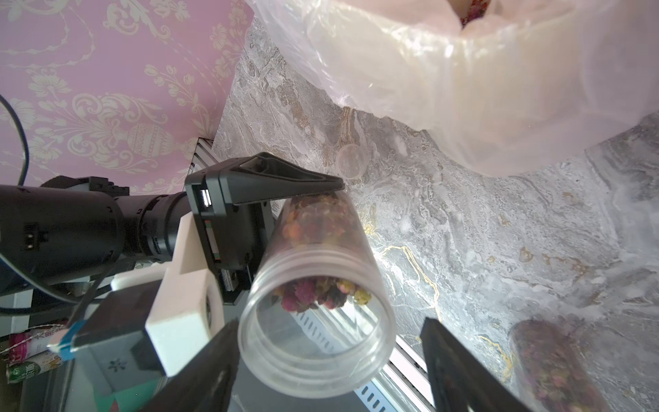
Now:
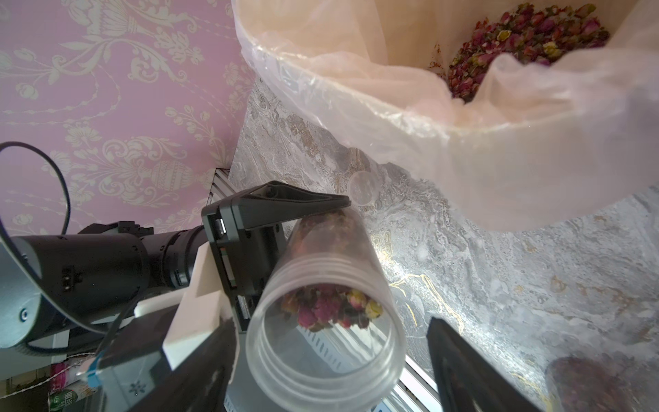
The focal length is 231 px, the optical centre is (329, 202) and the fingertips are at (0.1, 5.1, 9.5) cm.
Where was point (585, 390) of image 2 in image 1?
[542, 343]
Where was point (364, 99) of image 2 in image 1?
[371, 16]
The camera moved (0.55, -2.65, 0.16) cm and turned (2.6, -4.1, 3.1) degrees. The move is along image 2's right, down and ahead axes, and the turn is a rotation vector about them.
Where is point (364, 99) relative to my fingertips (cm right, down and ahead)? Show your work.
Match in image 1: (371, 16)
Lens distortion: small
With the camera's turn undone = (371, 16) rotated by (-2.6, 4.1, -3.1) degrees = (377, 28)
Disparity in y = 28 − 99 = -71 px
Pixels from centre = 28 − 202 = -174 px
Depth = (focal length × move down − pixels from centre × move ahead) / disparity = (231 × (-2.65) − (-174) × 0.16) / (-71) = (-612.15 − (-27.84)) / (-71) = -584.31 / (-71) = 8.2 cm
Right of the camera ≈ 1.2 cm
Down from the camera ≈ -3.4 cm
Offset = (right, down, depth) − fingertips = (1.2, -3.4, 8.2) − (0.1, 5.1, 9.5) = (1.1, -8.5, -1.3) cm
Would the fingertips close on that exact spot? no
